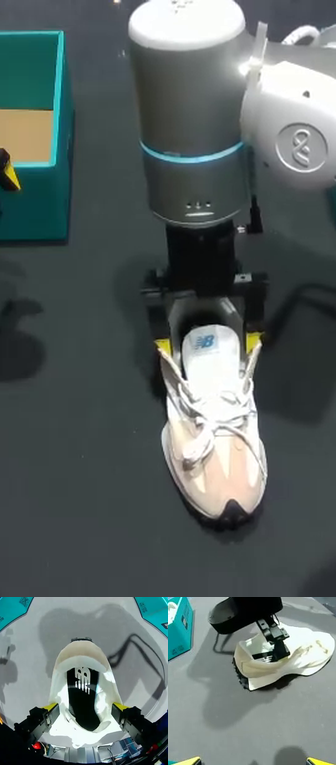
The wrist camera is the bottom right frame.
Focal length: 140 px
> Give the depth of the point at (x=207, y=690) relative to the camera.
Roughly 38.4 cm
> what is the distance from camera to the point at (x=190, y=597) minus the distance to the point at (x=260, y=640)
Roughly 55.3 cm
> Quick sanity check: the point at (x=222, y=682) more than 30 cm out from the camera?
Yes
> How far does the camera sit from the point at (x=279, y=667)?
Roughly 32.2 cm
